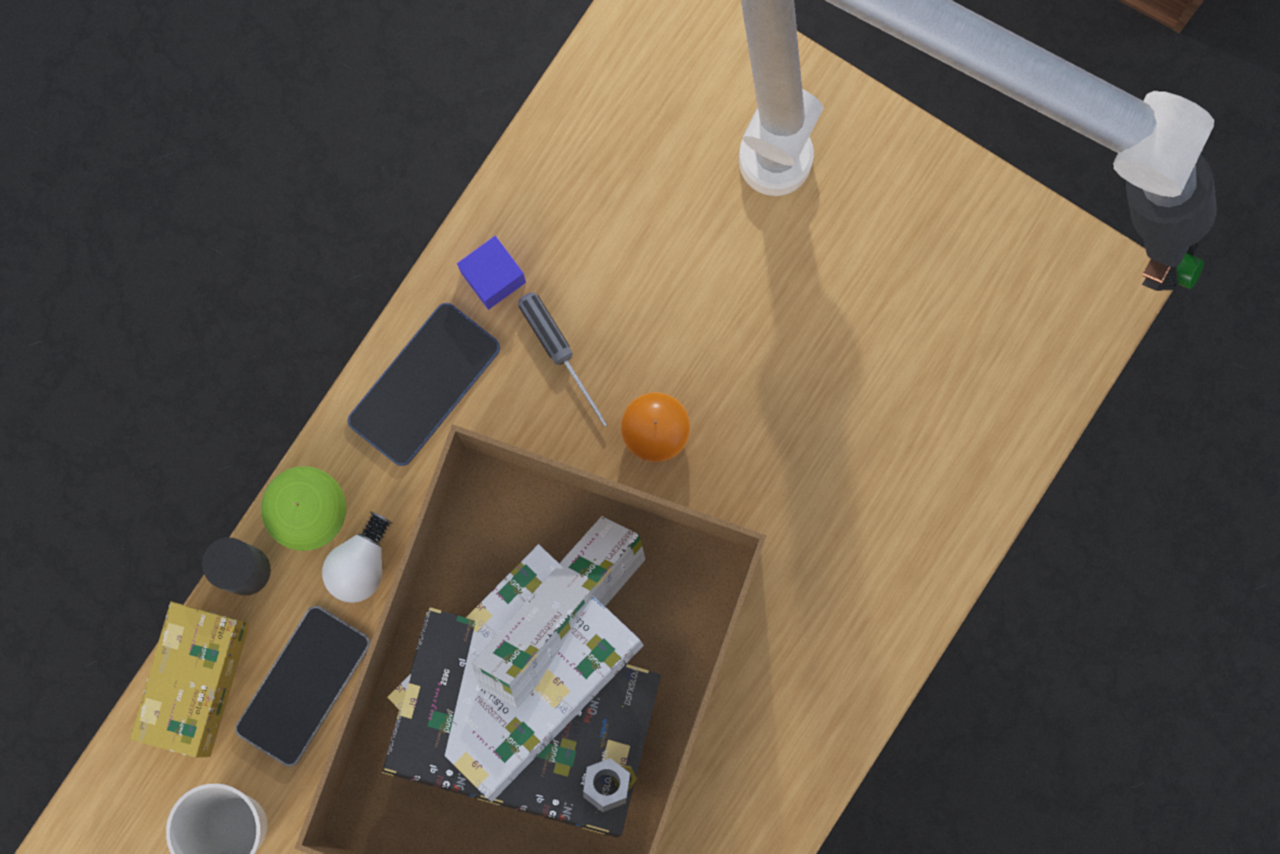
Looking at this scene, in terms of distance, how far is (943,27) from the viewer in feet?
5.332

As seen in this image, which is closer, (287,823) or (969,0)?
(287,823)

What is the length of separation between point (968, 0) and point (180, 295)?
1060 mm

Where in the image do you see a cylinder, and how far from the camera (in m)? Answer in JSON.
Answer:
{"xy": [236, 566], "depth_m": 2.055}

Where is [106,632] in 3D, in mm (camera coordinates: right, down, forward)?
(-653, 251, 2770)

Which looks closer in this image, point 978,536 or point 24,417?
point 978,536

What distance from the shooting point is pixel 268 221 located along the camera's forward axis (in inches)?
111.75

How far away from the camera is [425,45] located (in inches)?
112.91

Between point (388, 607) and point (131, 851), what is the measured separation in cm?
35.4

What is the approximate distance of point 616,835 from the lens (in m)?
2.048

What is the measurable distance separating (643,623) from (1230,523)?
38.27 inches

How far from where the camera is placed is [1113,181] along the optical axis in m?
2.838

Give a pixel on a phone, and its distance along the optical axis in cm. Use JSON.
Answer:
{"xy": [423, 384], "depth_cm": 215.7}

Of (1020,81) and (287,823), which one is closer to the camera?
(1020,81)

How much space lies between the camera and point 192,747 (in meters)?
2.051

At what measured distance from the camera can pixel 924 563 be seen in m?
2.139

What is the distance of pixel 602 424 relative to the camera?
84.56 inches

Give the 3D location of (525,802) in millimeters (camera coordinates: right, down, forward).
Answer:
(-103, 337, 2030)

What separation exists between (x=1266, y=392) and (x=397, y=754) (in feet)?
4.288
